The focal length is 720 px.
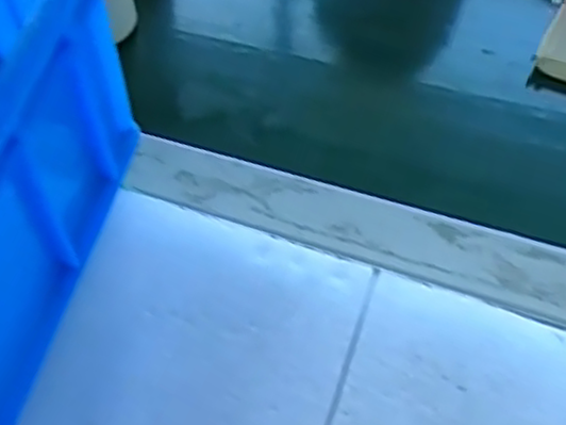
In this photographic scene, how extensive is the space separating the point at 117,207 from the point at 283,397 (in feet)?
0.39

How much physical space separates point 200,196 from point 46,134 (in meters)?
0.13

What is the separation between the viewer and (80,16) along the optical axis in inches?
10.75

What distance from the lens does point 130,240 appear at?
33.9 cm

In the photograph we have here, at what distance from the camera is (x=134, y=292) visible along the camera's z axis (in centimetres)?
32.8

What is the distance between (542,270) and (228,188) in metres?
0.16

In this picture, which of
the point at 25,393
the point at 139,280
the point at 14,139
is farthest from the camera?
the point at 139,280

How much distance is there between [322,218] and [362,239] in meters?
0.02

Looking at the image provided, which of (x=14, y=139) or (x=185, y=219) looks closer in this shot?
(x=14, y=139)

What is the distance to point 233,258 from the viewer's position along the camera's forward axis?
1.097ft

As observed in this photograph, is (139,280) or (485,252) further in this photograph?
(485,252)

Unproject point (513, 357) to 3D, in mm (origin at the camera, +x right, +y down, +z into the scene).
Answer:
(89, 56, 313)

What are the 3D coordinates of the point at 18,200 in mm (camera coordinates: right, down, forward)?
(-98, -4, 259)

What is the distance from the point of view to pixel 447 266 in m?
0.38

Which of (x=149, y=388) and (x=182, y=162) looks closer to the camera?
(x=149, y=388)

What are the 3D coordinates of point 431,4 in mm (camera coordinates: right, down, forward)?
(154, -219, 774)

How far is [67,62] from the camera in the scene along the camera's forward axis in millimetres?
270

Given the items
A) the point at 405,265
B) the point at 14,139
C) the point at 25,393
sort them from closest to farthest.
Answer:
the point at 14,139 → the point at 25,393 → the point at 405,265

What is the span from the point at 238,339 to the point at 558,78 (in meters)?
0.26

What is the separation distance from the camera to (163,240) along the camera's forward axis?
33.9 centimetres

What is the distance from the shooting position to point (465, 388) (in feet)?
1.00

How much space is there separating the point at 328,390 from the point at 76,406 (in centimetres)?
10.3

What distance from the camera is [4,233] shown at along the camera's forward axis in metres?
0.25
